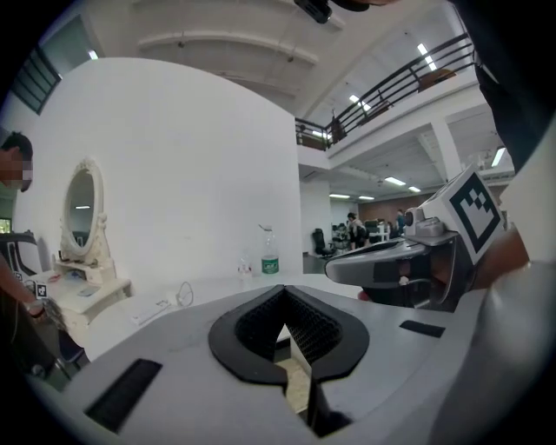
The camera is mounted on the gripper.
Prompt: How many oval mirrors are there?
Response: There is one oval mirror.

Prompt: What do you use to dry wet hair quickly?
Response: A hair dryer

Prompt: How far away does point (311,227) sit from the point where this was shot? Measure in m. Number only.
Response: 3.92

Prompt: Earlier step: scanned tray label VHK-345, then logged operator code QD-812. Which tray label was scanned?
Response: The scanned tray label was VHK-345.

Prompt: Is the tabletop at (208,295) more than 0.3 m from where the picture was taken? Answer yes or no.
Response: yes

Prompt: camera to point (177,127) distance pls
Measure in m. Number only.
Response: 0.64

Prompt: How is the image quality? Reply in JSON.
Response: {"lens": "fisheye distortion", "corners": "dark", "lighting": "bright indoor", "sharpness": "slightly soft"}

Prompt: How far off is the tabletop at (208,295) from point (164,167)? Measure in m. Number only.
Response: 0.79

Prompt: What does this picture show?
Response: A wide-angle view from a gripper shows its black-lined jaws over a white table in a large indoor space, with a vanity, a bottle and people in the background.

